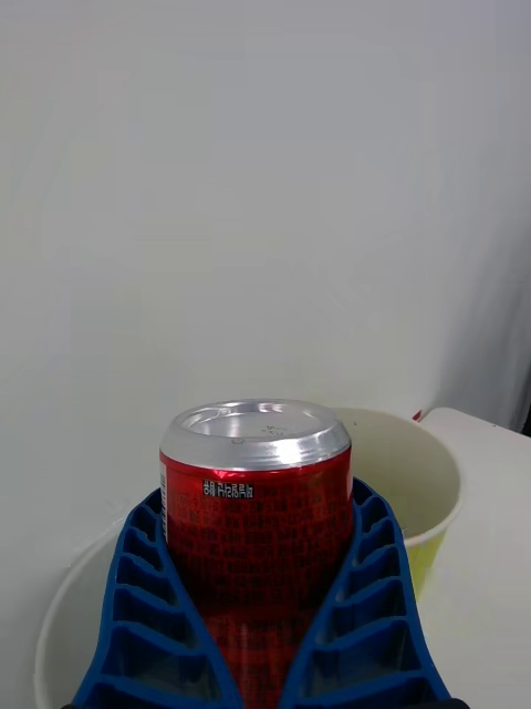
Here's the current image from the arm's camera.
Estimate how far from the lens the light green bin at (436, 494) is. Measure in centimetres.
44.4 centimetres
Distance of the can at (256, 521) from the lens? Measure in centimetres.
10.2 centimetres
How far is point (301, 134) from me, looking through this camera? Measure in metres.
0.403 metres
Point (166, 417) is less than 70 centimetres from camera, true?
yes
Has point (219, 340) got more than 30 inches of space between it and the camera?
no
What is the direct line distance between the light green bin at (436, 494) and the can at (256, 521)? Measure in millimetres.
399 millimetres
